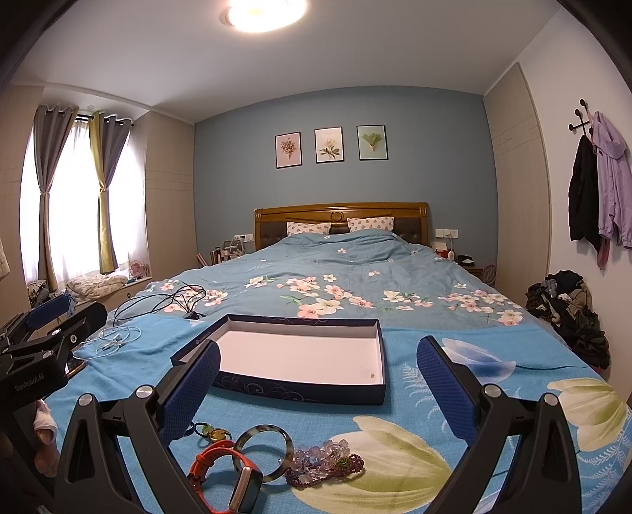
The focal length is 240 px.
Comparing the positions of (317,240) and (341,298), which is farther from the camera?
(317,240)

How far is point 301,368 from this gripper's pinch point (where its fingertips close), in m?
0.23

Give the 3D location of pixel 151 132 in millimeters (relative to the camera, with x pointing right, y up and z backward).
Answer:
(-1842, 1572, -1887)

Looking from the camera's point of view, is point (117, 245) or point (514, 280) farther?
point (117, 245)

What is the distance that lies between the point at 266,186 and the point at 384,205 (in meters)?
1.30

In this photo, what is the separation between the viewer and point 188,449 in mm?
175

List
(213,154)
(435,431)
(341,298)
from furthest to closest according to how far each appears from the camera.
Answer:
(213,154), (341,298), (435,431)

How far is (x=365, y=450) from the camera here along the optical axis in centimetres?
18.5

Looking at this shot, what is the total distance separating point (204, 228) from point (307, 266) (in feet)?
7.17

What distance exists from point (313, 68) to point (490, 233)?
97.57 inches

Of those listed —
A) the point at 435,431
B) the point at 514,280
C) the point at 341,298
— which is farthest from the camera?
the point at 514,280

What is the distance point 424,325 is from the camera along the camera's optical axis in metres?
0.61

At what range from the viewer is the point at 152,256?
7.163ft

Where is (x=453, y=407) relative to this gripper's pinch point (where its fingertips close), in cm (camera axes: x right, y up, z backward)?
(4.9, -1.2, 6.1)

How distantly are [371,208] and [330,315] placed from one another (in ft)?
6.03

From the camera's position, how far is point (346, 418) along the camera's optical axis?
23.3 centimetres

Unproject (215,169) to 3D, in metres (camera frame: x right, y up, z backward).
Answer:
(-1.269, 1.307, -2.637)

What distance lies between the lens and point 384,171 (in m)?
2.24

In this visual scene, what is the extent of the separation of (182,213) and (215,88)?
1.55 metres

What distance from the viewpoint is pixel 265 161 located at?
2481mm

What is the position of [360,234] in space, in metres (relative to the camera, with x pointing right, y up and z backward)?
(0.381, 0.350, -2.106)

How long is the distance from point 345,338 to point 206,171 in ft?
9.96

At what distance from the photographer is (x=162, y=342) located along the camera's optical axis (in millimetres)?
387

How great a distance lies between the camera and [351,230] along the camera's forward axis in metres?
2.24

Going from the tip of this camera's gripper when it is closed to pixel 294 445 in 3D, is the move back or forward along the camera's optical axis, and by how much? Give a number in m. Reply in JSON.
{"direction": "forward", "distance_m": 0.068}

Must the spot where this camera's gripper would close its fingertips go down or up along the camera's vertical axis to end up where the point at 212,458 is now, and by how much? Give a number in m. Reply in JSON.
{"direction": "down", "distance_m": 0.125}

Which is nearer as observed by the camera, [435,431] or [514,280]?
[435,431]
